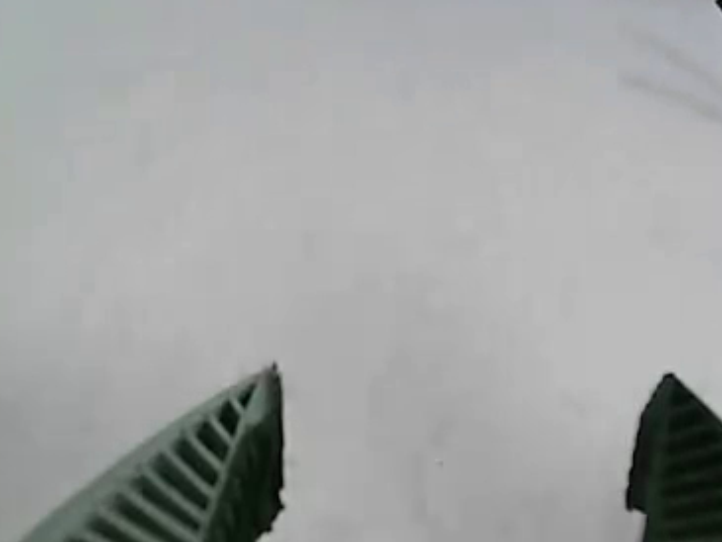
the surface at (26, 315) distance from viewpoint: 10.4 in
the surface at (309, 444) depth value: 10.0 in
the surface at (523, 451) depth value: 10.4 in
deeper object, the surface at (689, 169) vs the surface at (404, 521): the surface at (689, 169)
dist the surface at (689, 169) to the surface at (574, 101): 2.0 in
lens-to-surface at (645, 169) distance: 13.6 in
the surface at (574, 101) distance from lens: 14.3 in
